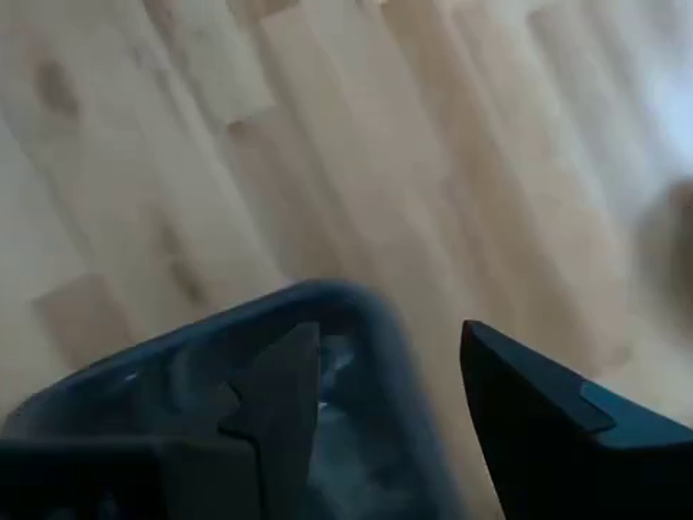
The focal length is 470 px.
How far back from the lens is the spot at (296, 481)? Use m. No need to be exact.

Somewhere near 0.08 metres.

Of the spot at (299, 269) and the spot at (589, 84), which one is farther from the camera?

The spot at (589, 84), it's more distant.

What is the distance between the camera and the spot at (0, 360)? Use m. No need to be exact.

Somewhere near 0.25 metres.

Can you tell how far the spot at (566, 380) is from the camera? Use m. No need to be exact.

It's 0.08 metres away.

For this image, determine the depth of the spot at (182, 256). Use m. No need to be exact.

I'd estimate 0.27 metres.

how far away is the spot at (491, 218) from the camera in this shot
Use m. No need to be exact.

It's 0.31 metres away.

Report the point-to-point distance between the spot at (589, 84) and the spot at (491, 218). Use m. No need to be exact.

Close to 0.12 metres.

